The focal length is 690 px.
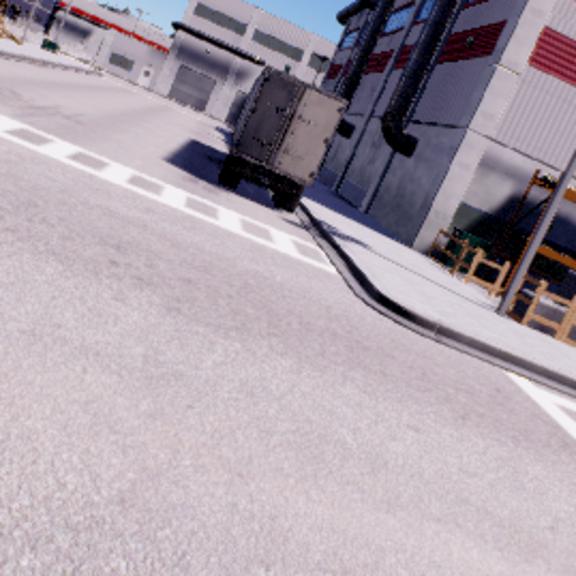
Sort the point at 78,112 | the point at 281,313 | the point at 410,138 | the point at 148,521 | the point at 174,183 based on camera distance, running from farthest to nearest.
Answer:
the point at 410,138
the point at 78,112
the point at 174,183
the point at 281,313
the point at 148,521

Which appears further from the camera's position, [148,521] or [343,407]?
[343,407]

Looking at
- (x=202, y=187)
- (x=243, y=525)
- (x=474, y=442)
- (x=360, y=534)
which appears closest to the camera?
(x=243, y=525)

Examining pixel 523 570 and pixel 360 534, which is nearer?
pixel 360 534

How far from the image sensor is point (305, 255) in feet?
51.9

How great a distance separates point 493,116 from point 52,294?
21401 mm

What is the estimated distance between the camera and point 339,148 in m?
45.4

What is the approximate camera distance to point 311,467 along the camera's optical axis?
5.90 meters

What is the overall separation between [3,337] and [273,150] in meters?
15.2

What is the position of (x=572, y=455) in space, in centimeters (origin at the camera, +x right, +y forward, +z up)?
(386, 977, -220)

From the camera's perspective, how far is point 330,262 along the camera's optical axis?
54.2 feet

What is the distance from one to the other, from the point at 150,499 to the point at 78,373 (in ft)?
5.08

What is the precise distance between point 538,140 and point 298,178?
10346 millimetres

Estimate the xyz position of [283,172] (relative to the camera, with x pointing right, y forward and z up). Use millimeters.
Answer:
(-156, 20805, 3648)

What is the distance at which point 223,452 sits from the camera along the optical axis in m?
5.47

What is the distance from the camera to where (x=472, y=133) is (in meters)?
24.9

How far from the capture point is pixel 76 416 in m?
5.00

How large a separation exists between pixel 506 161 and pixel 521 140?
96 cm

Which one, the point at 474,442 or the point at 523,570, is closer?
the point at 523,570

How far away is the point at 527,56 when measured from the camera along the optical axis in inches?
958

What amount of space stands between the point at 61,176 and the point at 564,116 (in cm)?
1985

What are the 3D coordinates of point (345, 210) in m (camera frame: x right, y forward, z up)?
(2.51, 30.09, 3.54)

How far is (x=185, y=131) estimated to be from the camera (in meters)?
39.2
